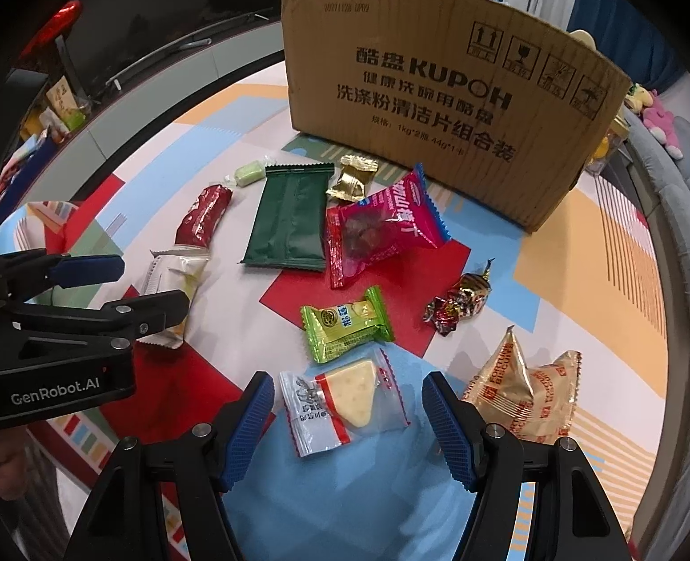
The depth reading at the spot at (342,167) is 20 centimetres.
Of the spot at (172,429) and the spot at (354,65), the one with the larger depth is the spot at (354,65).
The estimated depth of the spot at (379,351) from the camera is 14 centimetres.
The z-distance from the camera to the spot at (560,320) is 15 centimetres.
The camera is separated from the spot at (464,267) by 17 centimetres.
